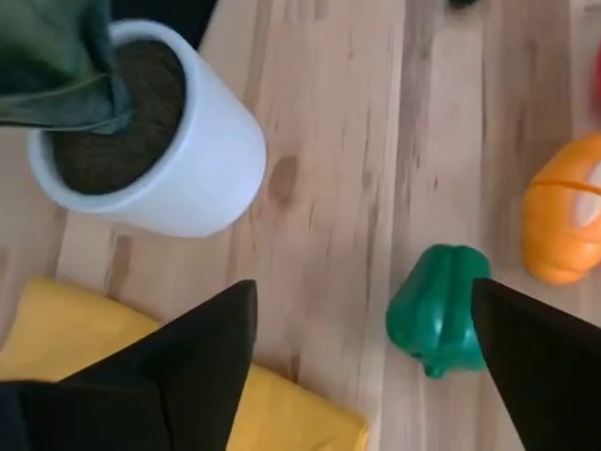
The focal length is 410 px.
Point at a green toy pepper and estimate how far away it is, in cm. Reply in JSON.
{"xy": [430, 321], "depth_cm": 16.4}
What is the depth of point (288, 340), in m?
0.219
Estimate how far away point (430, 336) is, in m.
0.163
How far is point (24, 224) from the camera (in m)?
0.282
